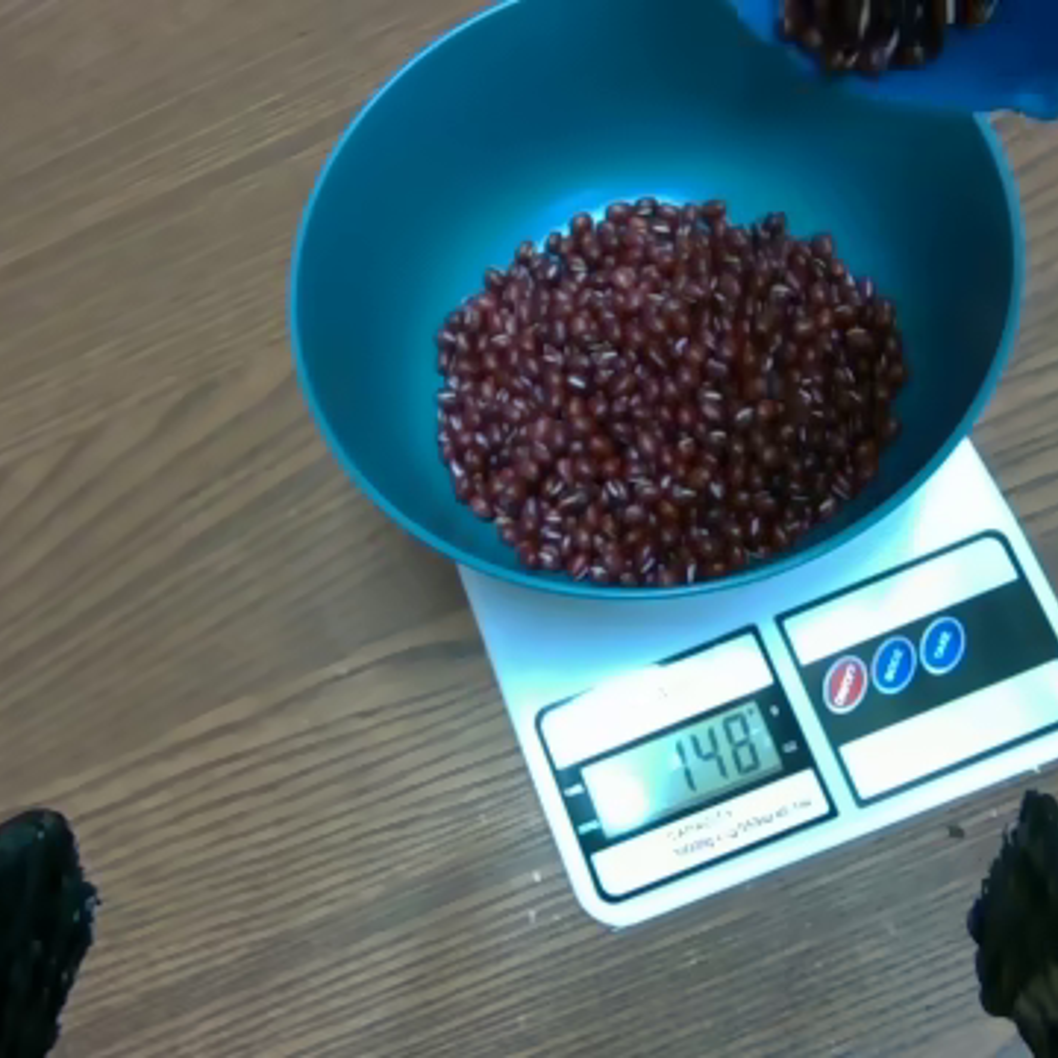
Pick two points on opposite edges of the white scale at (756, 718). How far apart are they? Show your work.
True span ≈ 15.3 cm
Edge pixels: (523, 757), (1036, 561)
Span in pixels = √((1036 − 523)² + (757 − 561)²) = 549 px
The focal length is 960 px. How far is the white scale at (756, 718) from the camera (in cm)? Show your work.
Distance from the camera = focal length × true span ÷ span in pixels = 960 × 15.3 ÷ 549 = 26.8 cm
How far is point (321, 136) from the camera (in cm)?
37.8
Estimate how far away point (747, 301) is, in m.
0.264
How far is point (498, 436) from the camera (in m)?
0.261
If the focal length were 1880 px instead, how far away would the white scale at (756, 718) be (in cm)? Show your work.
Distance from the camera = focal length × true span ÷ span in pixels = 1880 × 15.3 ÷ 549 = 52.4 cm
